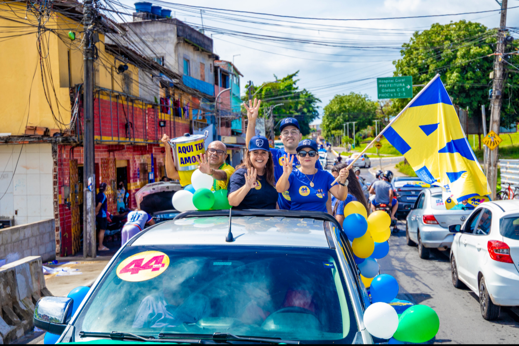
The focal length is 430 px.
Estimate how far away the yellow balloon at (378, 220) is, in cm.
453.9
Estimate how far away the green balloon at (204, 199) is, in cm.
400.8
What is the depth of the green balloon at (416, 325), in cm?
272.7
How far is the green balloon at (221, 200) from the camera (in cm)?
438.7
